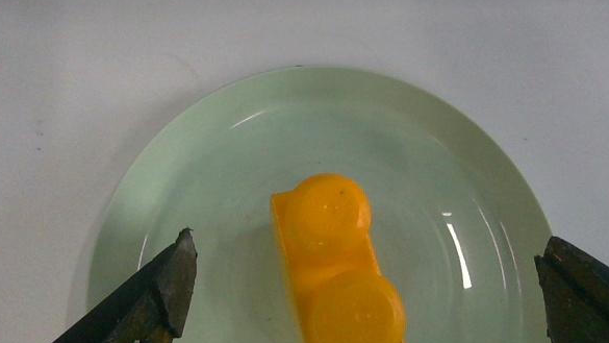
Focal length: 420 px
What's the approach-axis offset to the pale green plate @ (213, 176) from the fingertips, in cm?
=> About 8.1 cm
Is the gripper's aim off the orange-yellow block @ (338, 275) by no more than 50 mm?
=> Yep
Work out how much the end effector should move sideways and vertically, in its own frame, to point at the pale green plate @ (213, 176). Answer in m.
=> 0.057 m left, then 0.027 m down
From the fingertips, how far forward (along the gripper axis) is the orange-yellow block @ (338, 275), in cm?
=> About 1.7 cm
